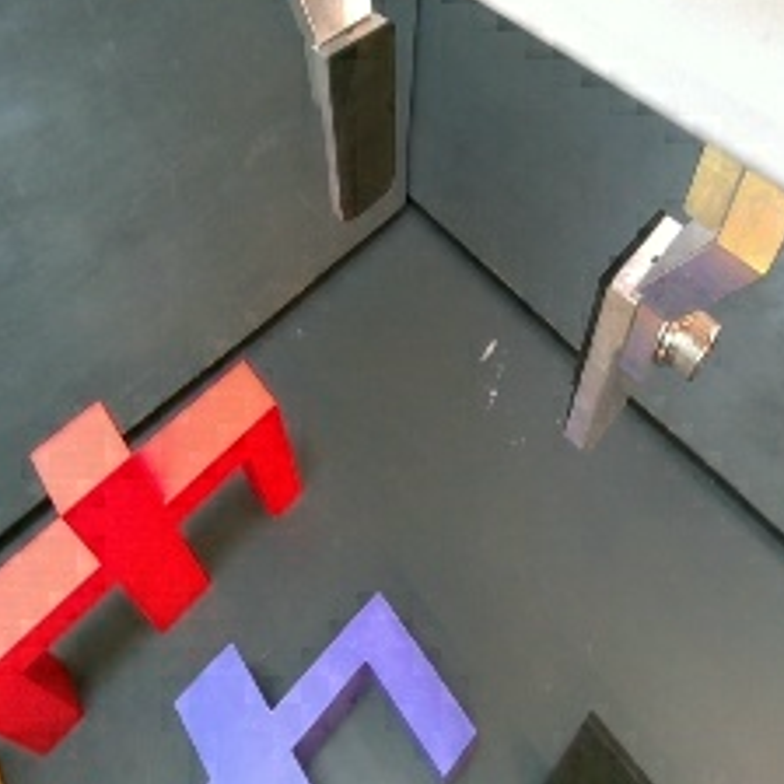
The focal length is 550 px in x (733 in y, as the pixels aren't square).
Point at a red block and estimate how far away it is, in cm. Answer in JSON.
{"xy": [127, 509], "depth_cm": 23.4}
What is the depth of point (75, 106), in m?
0.311
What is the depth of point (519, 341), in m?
0.382
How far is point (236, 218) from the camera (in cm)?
36.6
